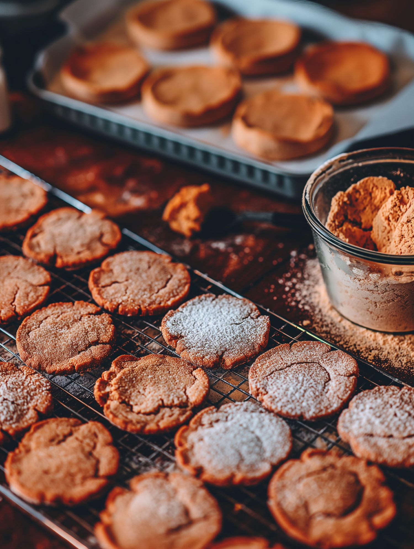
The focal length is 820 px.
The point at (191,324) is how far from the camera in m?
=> 0.547 meters
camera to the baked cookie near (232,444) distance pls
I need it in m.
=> 0.478 meters
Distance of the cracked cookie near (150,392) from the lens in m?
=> 0.508 meters
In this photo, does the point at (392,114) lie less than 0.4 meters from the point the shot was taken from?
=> no
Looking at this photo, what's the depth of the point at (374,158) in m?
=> 0.581 meters
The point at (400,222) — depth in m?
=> 0.525 meters
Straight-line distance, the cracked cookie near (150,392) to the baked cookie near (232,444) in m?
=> 0.064 meters
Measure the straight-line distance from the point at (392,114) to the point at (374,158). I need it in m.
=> 0.108 meters
